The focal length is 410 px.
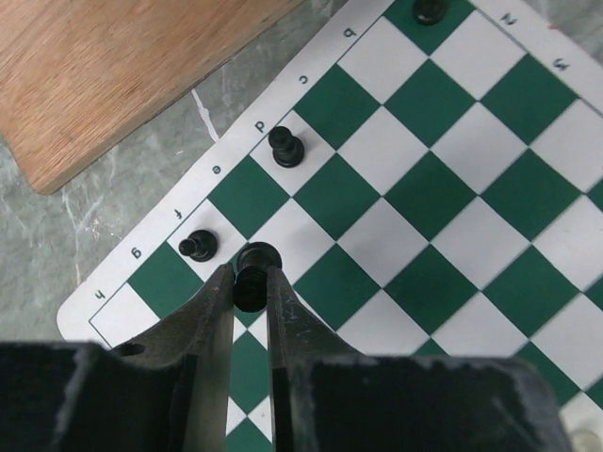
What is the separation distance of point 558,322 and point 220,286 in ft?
0.654

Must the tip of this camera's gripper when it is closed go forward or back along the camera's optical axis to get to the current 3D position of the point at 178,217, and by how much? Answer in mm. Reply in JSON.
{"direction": "forward", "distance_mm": 98}

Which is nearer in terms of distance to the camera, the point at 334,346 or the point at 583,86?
the point at 334,346

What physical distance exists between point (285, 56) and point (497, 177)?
139 millimetres

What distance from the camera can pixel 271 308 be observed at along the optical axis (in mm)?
101

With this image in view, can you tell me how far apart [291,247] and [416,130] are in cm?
9.8

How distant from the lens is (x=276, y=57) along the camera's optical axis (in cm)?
24.5

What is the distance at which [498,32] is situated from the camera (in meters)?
0.233

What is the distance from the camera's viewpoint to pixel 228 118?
24.7 cm

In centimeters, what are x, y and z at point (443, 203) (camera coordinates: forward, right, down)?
(23.4, 7.9, -1.2)

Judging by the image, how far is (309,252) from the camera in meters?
0.239

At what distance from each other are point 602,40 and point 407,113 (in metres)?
0.108

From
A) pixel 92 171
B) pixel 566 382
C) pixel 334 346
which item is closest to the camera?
pixel 334 346

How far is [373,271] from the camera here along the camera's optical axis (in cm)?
23.6

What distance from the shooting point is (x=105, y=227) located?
9.93 inches

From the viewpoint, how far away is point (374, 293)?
236mm

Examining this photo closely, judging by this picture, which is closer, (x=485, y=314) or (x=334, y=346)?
(x=334, y=346)

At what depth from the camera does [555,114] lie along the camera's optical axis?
23.0 cm

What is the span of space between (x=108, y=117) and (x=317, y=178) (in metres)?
0.132

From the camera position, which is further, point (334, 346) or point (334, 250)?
point (334, 250)

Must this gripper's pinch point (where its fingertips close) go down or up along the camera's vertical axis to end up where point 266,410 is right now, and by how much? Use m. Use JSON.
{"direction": "down", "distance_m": 0.091}

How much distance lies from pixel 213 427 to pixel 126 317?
0.612ft

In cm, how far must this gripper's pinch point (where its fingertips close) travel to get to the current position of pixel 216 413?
6.2

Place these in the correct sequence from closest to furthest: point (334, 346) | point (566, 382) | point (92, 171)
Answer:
point (334, 346) < point (566, 382) < point (92, 171)

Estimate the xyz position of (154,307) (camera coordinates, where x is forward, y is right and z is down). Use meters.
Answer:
(0.247, -0.091, 0.051)

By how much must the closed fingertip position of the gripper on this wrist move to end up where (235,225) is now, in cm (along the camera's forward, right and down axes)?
(9.5, -2.3, -1.9)

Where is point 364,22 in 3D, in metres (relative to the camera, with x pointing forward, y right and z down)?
(0.240, 0.036, -0.119)
